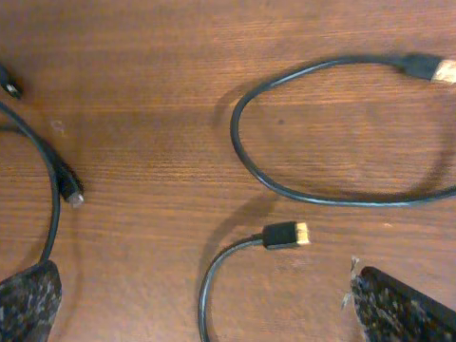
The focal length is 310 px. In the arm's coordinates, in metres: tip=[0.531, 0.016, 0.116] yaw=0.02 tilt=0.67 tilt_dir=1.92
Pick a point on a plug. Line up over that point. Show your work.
Plug: pixel (286, 234)
Where the gripper would land: (256, 251)
Offset right in the picture ≈ 0.020 m
Offset up in the picture ≈ 0.012 m
Picture right, in the arm's axes = (cos(yaw), sin(yaw)) = (cos(0.02), sin(0.02)) = (1.000, 0.020)
Picture up, in the arm's axes = (-sin(yaw), cos(yaw)) = (-0.020, 1.000)
Move = offset right · picture right + offset up · picture up = 0.020 · (1.000, 0.020) + 0.012 · (-0.020, 1.000) = (0.020, 0.012) m
New position = tip + move = (0.531, 0.016) + (0.020, 0.012) = (0.551, 0.028) m
Length of the move = √(0.020² + 0.012²) = 0.023 m
Lined up before moving (within 0.02 m)? 0.023 ≥ 0.02, so no
